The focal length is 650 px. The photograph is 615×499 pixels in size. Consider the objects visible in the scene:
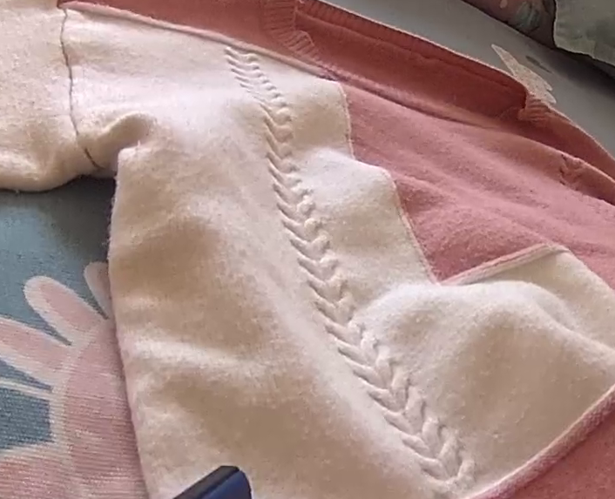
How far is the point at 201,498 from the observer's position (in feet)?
0.387

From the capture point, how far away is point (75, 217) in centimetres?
22.9

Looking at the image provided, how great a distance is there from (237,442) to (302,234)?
11.0 cm

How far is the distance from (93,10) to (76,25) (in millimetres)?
26

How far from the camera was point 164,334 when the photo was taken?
192mm

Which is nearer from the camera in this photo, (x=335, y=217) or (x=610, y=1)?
(x=335, y=217)

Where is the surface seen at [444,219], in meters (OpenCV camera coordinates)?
(0.062, -0.014, 0.293)

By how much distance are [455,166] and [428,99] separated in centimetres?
8.2

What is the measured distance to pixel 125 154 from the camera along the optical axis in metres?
0.224

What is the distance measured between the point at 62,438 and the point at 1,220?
88mm

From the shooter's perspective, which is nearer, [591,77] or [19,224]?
[19,224]

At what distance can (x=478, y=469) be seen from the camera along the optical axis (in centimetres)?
20.2

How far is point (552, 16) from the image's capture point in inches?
34.46

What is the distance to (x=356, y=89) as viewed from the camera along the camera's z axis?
400 millimetres

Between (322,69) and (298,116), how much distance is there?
0.275 feet

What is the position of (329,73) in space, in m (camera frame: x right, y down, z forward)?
(0.011, -0.111, 0.401)

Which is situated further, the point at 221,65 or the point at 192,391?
the point at 221,65

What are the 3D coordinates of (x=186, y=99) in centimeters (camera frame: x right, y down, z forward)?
(-5.6, -6.8, 28.8)

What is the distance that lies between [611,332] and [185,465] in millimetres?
172

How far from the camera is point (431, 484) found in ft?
0.633

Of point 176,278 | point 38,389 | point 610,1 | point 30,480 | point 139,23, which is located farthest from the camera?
point 610,1

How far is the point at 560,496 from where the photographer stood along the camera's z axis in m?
0.179

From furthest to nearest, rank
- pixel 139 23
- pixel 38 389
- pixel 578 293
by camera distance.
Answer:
pixel 139 23 > pixel 578 293 > pixel 38 389
